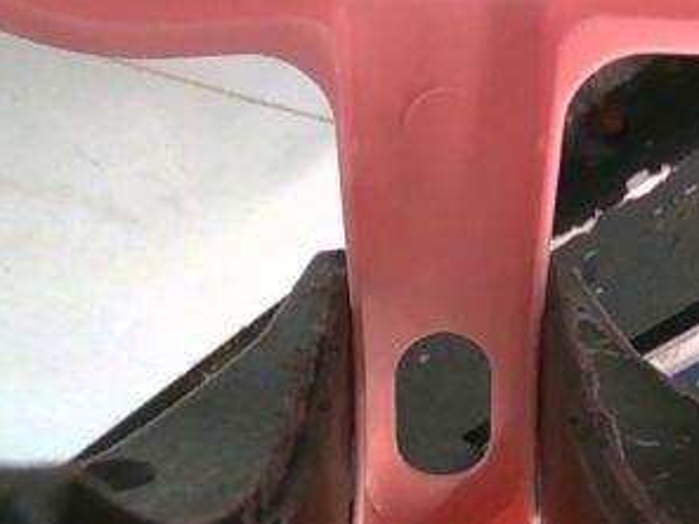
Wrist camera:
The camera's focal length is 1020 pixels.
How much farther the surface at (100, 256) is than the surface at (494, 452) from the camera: eight centimetres.
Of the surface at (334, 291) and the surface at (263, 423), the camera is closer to the surface at (263, 423).
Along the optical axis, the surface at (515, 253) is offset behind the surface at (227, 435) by four centimetres.
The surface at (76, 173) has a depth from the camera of nineteen centimetres.
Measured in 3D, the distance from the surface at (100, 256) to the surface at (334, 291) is ten centimetres.
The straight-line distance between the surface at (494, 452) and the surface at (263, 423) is five centimetres.
